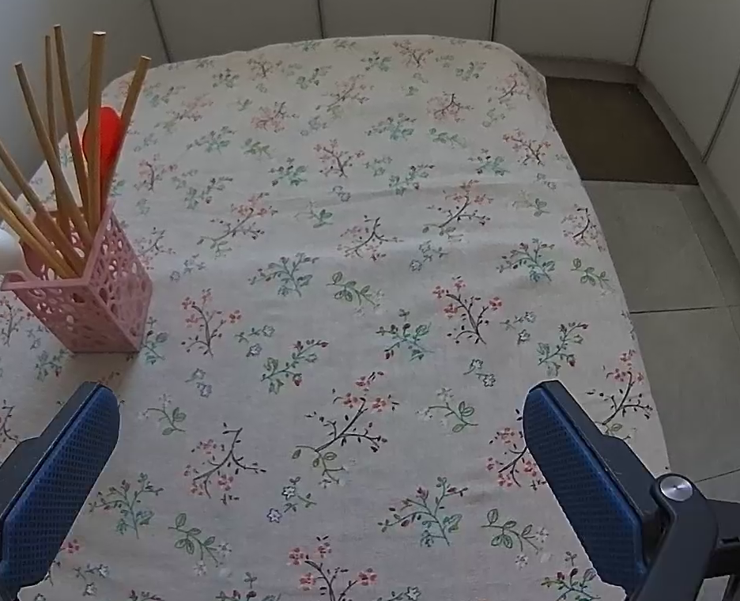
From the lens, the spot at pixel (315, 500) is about 30 centimetres away.
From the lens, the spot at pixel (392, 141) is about 49 centimetres away.
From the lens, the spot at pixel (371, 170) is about 47 centimetres away.
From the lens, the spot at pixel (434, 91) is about 54 centimetres away.
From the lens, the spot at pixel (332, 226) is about 43 centimetres away.
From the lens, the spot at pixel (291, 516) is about 29 centimetres away.
